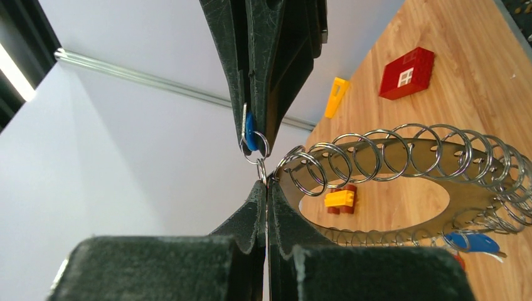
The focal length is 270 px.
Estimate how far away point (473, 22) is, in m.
0.39
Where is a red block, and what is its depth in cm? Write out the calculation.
Pixel: (409, 71)
Edge pixels: (402, 96), (413, 49)
Size in pixels = sqrt((413 - 402)**2 + (96 - 49)**2) = 48 px
Physical size ~ 8.1 cm
Depth = focal length * physical size / size in pixels = 270 * 8.1 / 48 = 45.6 cm
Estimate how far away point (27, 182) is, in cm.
73.0
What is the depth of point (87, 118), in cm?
85.8
